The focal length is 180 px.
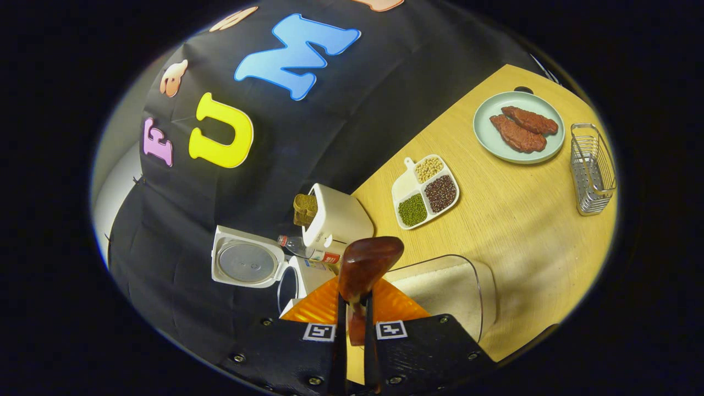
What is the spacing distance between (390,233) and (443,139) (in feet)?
0.990

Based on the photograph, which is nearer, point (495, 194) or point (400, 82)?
point (495, 194)

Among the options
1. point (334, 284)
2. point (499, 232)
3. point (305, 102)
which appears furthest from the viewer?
point (305, 102)

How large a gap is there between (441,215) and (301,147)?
504 millimetres

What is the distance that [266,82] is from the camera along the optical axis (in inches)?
15.09

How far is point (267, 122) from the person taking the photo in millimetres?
488

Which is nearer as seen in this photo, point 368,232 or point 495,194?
point 495,194

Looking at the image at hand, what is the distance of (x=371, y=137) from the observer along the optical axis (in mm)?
562

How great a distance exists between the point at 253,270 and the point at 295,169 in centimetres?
44.1

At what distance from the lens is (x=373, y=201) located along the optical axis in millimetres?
544

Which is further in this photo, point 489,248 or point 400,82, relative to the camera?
point 400,82

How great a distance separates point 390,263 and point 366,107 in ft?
1.769

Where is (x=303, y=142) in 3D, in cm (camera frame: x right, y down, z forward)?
(-17.0, -23.1, 56.1)

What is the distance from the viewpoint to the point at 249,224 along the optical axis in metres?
0.826

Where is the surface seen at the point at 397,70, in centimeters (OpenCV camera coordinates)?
(13.1, -44.2, 37.2)

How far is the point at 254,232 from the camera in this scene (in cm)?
86.9

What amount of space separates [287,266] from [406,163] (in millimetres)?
497

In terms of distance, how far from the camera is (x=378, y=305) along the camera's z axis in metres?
0.092

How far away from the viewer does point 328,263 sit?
1.611 feet

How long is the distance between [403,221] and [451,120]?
1.079ft

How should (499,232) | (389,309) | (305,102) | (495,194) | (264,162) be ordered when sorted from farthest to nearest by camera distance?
(264,162) > (305,102) > (495,194) > (499,232) > (389,309)

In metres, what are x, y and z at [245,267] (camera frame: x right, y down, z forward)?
(-0.347, 0.240, 0.456)

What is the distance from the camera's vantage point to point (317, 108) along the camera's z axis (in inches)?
18.59
